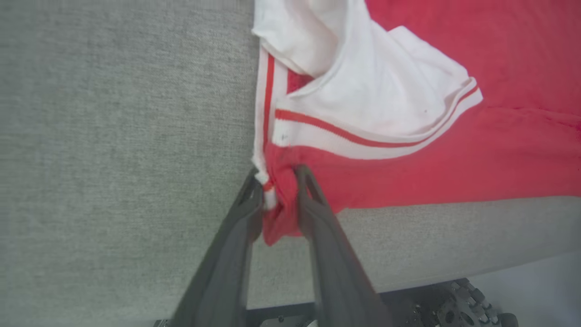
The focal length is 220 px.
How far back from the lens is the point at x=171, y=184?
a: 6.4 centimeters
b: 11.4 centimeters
b: 11.4 centimeters
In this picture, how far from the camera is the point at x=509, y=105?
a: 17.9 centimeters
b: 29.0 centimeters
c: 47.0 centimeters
a: 17.9 centimeters
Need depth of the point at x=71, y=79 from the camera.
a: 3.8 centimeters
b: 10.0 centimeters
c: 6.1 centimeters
b: 10.0 centimeters
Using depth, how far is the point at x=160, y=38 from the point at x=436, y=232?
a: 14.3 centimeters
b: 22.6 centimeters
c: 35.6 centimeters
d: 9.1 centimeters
b: 22.6 centimeters
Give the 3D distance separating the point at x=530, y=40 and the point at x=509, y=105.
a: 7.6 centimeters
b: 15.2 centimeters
a: 7.6 centimeters
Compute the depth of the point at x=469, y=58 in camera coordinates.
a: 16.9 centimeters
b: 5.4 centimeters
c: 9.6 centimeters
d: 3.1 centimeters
a: 16.9 centimeters
